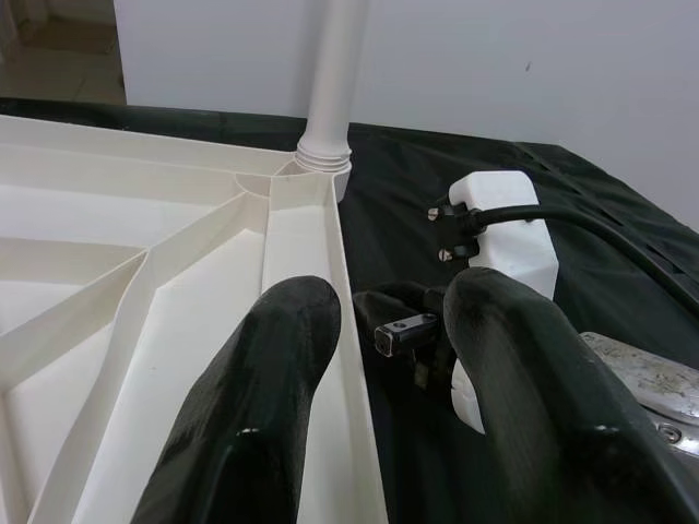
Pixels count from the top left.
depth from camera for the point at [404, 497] 19.4 centimetres
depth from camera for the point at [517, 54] 57.3 centimetres
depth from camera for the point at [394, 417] 22.8 centimetres
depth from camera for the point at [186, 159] 33.4 centimetres
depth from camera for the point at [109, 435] 18.0 centimetres
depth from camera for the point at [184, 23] 45.7 centimetres
